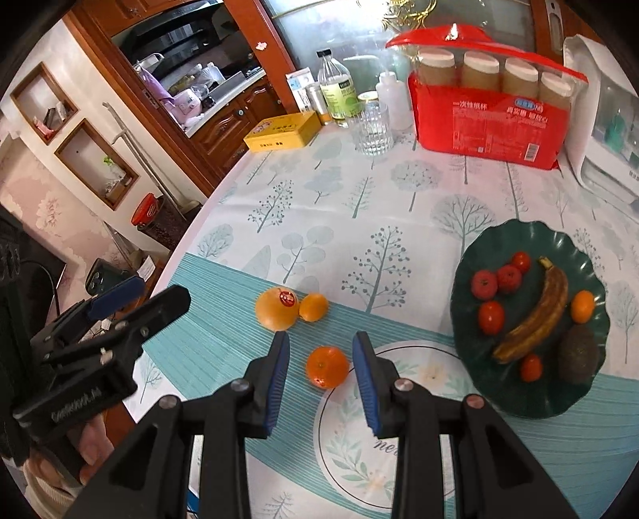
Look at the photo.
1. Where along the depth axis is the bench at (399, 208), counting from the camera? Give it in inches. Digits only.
13.3
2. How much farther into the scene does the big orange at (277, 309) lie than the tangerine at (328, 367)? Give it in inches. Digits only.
1.6
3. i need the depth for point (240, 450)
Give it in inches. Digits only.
2.0
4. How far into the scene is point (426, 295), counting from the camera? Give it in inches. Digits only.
10.6
